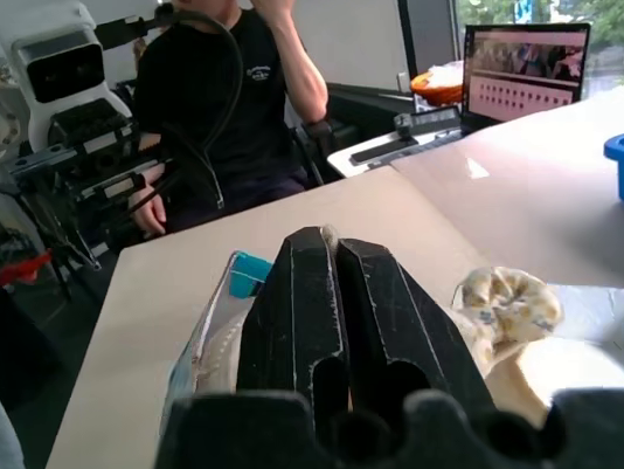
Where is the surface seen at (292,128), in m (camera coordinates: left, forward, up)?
(0.039, 0.959, 0.222)

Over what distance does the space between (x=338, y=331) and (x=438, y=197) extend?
0.51 meters

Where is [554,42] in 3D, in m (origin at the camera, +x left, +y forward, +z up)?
(-0.412, 0.784, 0.326)

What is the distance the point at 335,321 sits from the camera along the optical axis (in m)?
0.07

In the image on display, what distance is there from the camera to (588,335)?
0.968 ft

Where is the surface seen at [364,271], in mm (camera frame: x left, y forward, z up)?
(-9, 78, -6)

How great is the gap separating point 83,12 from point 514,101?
0.80 metres

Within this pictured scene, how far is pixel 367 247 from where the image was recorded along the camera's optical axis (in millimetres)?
88

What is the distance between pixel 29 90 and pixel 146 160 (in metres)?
0.07

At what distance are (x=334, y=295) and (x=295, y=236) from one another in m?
0.02

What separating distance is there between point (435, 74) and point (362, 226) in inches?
31.09

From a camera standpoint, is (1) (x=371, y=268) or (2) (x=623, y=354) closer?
(1) (x=371, y=268)

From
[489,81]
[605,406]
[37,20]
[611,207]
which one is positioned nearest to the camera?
[605,406]

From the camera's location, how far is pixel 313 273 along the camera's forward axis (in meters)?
0.08

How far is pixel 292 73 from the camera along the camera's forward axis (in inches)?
36.88

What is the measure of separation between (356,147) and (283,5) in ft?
1.07

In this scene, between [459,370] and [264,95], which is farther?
[264,95]

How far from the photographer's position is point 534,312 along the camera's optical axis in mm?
165

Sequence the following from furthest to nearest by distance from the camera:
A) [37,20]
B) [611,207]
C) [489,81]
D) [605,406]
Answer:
[489,81]
[611,207]
[37,20]
[605,406]

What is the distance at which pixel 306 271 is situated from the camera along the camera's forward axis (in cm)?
7.6

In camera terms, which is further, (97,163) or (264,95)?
(264,95)

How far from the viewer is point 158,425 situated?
0.35m

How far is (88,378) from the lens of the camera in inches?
16.72
